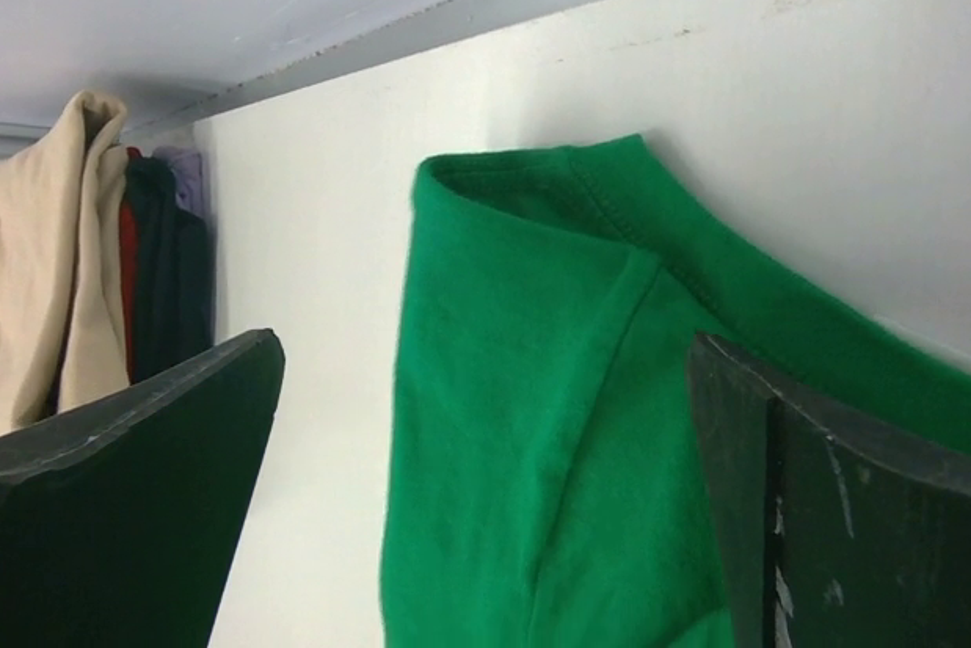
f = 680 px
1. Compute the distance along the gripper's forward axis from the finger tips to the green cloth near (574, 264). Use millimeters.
approximately 28mm
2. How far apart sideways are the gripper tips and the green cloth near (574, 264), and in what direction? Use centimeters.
right by 2.4cm
